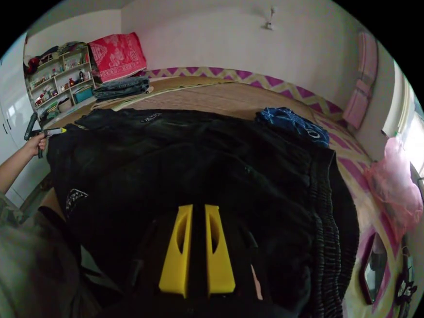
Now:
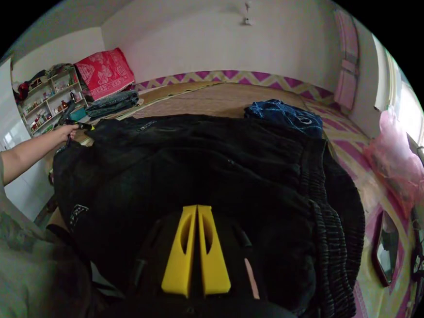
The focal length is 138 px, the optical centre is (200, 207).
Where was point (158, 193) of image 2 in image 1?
[165, 187]
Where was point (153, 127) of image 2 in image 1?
[161, 119]
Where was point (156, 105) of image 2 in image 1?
[166, 95]
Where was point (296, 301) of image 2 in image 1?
[291, 307]
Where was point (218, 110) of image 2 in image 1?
[229, 109]
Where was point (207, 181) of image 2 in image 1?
[217, 181]
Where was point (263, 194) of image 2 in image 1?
[271, 202]
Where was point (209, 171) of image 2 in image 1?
[220, 172]
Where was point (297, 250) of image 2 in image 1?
[297, 260]
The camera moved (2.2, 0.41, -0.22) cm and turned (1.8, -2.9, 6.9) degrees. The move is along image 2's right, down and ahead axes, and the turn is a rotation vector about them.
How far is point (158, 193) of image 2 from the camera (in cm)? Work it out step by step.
Same point in image 1: (165, 187)
Lens distortion: small
With the camera's turn undone = (165, 187) rotated by (-1.8, 2.9, -6.9) degrees = (171, 195)
Disparity in x = 171 - 158 = 13 px
Pixels from centre = 171 - 200 = -29 px
Depth = (focal length × move right - pixels from centre × move ahead) / disparity = (138 × 2.2 - (-29) × (-0.22)) / 13 = (303.6 - 6.38) / 13 = 297.22 / 13 = 22.9 cm
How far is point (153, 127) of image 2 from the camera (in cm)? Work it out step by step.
Same point in image 1: (161, 119)
Lens distortion: too large to triangulate
Depth ≈ 46.1 cm
